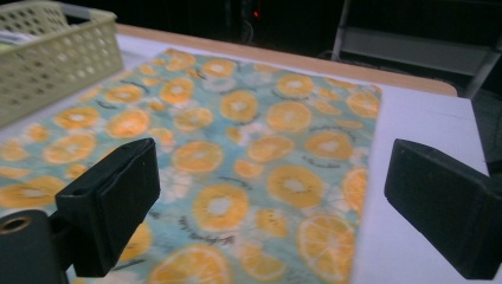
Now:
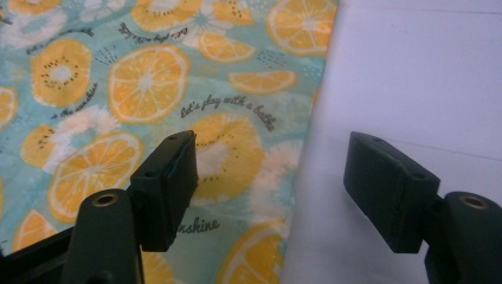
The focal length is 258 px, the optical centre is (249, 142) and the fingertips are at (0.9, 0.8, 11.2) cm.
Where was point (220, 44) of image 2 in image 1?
[325, 106]
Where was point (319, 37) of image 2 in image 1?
[372, 112]
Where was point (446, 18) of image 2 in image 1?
[434, 115]
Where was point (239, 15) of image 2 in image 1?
[332, 97]
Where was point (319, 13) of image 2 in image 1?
[371, 102]
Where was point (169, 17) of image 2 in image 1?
[297, 91]
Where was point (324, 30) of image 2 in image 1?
[374, 109]
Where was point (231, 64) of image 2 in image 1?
[331, 115]
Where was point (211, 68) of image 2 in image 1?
[323, 115]
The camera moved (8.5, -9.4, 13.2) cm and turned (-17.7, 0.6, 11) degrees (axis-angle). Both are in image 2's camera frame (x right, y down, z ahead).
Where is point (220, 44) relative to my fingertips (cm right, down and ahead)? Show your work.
In image 1: (325, 106)
Lens distortion: small
Corrected for the turn = (325, 106) rotated by (17.7, -0.6, -11) degrees = (313, 3)
Disparity in x = 313 - 220 = 93 px
Pixels from centre = 313 - 249 = 64 px
Depth = (focal length * move right - pixels from centre * move ahead) / disparity = (258 * 8.5 - 64 * 13.2) / 93 = (2193 - 844.8) / 93 = 1348.2 / 93 = 14.5 cm
Right of the camera = (x - centre x) * depth / focal length = (220 - 249) * 14.5 / 258 = -1.6 cm
Down from the camera = (y - centre y) * depth / focal length = (44 - 142) * 14.5 / 258 = -5.5 cm
From the fingertips = (right, down, depth) - fingertips = (-1.6, -5.5, 14.5) - (0.9, 0.8, 11.2) = (-2.5, -6.3, 3.3) cm
Would closing now pinch that exact spot? no
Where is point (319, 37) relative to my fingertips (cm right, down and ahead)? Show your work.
In image 1: (372, 112)
Lens distortion: small
Corrected for the turn = (372, 112) rotated by (17.7, -0.6, -11) degrees = (365, 0)
Disparity in x = 365 - 319 = 46 px
Pixels from centre = 365 - 249 = 116 px
Depth = (focal length * move right - pixels from centre * move ahead) / disparity = (258 * 8.5 - 116 * 13.2) / 46 = (2193 - 1531.2) / 46 = 661.8 / 46 = 14.4 cm
Right of the camera = (x - centre x) * depth / focal length = (319 - 249) * 14.4 / 258 = 3.9 cm
Down from the camera = (y - centre y) * depth / focal length = (37 - 142) * 14.4 / 258 = -5.9 cm
From the fingertips = (right, down, depth) - fingertips = (3.9, -5.9, 14.4) - (0.9, 0.8, 11.2) = (3.0, -6.7, 3.2) cm
Would closing now pinch that exact spot? no
